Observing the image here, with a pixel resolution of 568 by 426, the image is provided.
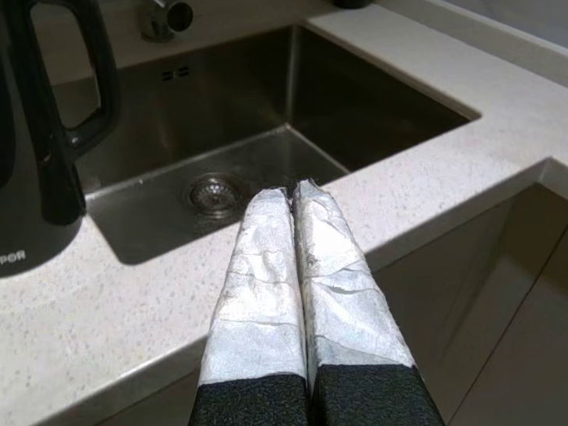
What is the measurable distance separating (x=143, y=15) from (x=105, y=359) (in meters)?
0.609

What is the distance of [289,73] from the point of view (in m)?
0.969

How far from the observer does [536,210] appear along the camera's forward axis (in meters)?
0.674

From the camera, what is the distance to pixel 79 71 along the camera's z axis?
712mm

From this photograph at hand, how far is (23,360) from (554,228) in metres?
0.620

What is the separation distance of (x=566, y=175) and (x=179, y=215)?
1.784ft

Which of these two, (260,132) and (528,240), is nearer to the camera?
(528,240)

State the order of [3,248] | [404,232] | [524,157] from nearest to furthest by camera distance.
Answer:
[3,248]
[404,232]
[524,157]

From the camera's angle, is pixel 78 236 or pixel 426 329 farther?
pixel 426 329

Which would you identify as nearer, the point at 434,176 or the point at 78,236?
the point at 78,236

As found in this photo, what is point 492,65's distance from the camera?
2.595ft

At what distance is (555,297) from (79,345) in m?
0.611

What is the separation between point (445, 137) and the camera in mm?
647

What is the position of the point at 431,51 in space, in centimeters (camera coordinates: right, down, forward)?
(22.6, -24.9, 81.5)

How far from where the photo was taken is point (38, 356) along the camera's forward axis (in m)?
0.370

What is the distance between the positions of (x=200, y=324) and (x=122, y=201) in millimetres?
494

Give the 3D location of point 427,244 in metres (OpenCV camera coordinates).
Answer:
(0.156, 0.035, 0.569)

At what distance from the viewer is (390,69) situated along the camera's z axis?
78.8 centimetres

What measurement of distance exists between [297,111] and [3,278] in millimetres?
689

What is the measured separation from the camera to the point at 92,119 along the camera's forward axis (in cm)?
44.9

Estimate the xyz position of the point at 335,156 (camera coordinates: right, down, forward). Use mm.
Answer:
(94, -104, 958)

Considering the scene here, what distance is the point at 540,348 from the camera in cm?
75.9

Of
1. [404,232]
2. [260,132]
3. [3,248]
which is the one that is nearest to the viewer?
[3,248]
